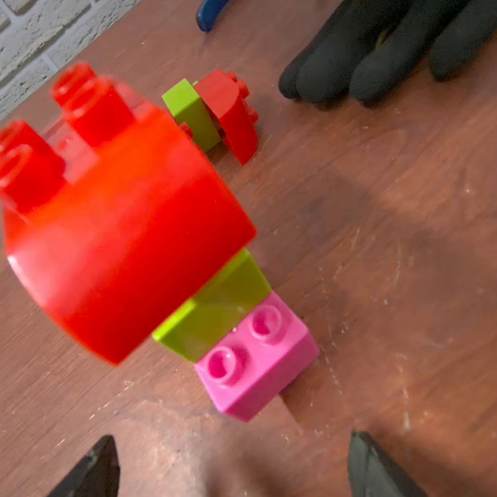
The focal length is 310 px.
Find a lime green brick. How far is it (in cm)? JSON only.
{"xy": [216, 309], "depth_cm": 8.1}
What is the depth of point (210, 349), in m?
0.09
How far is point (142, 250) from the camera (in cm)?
5.9
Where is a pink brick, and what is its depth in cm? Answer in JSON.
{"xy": [260, 358], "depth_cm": 8.3}
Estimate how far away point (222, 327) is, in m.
0.09
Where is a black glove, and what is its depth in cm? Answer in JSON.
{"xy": [375, 58], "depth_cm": 14.9}
